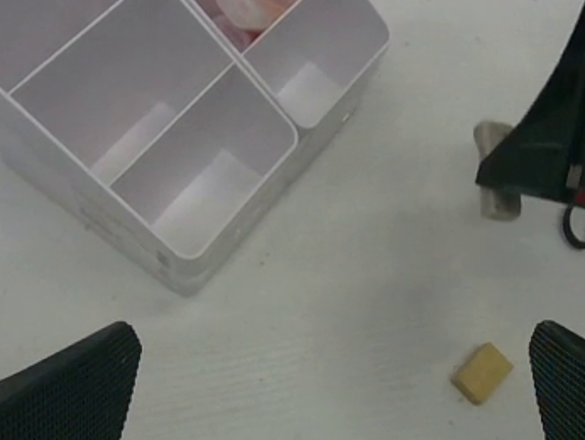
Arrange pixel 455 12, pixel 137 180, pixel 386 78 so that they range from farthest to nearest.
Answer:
pixel 455 12, pixel 386 78, pixel 137 180

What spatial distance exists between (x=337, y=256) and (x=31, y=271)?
175 millimetres

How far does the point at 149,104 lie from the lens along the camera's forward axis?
413 mm

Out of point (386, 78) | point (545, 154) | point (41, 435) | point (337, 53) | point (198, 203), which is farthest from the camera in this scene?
point (386, 78)

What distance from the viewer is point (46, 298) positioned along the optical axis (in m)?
0.374

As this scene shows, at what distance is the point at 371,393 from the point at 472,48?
10.66 inches

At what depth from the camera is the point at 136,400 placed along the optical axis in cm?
36.0

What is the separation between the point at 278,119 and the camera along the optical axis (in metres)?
0.354

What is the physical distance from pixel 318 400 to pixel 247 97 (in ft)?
0.566

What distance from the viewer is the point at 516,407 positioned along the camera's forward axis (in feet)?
1.274

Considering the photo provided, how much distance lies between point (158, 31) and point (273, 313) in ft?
0.547

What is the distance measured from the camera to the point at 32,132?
30.5cm

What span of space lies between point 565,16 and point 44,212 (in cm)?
41.5

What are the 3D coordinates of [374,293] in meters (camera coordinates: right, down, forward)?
(0.051, 0.045, 0.404)

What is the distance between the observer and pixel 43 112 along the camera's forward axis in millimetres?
320

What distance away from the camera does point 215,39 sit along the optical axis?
336 millimetres

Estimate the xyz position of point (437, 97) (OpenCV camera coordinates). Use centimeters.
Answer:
(10.4, -8.7, 46.8)

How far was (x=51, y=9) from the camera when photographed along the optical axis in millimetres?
352

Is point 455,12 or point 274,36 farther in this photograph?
point 455,12

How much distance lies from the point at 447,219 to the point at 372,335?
0.318 ft

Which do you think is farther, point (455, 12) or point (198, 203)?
point (455, 12)

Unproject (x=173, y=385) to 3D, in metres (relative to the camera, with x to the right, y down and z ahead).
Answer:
(-0.065, 0.091, 0.366)

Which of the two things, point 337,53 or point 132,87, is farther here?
point 337,53
